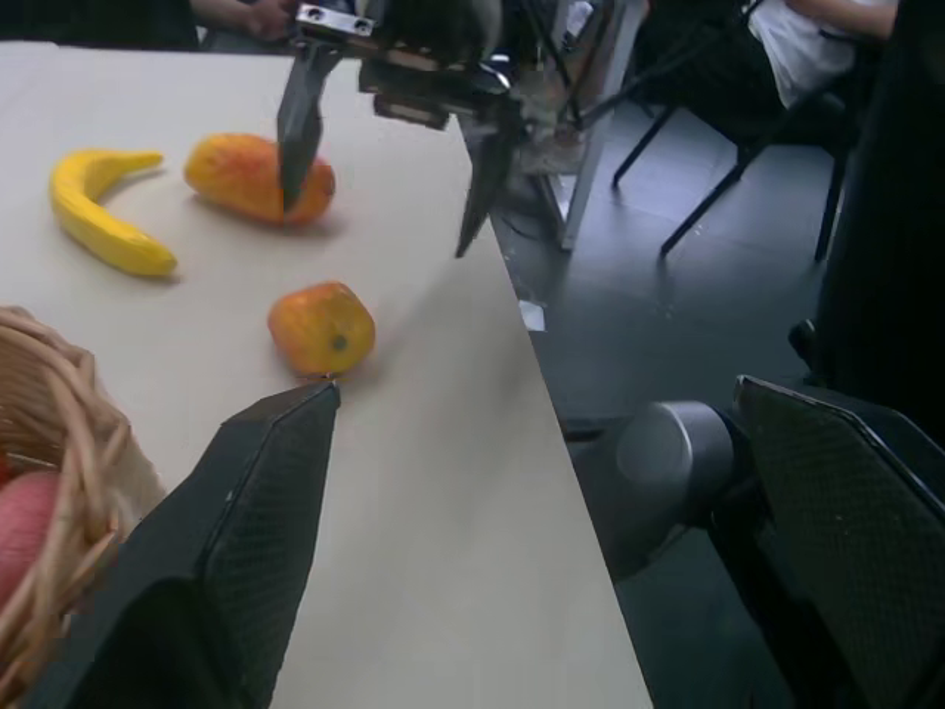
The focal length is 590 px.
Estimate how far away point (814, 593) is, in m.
0.080
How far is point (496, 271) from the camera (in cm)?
41.5
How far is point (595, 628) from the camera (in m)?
0.244
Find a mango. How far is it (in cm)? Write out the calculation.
Pixel: (231, 169)
Edges: (192, 153), (328, 205)
Apparent span = sqrt((328 - 192)**2 + (205 - 153)**2) = 146 px
Physical span ~ 10.0 cm
Distance from the camera = focal length * physical span / apparent span = 590 * 10.0 / 146 = 40.4 cm
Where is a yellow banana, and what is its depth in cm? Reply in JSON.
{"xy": [83, 173], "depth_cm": 40.0}
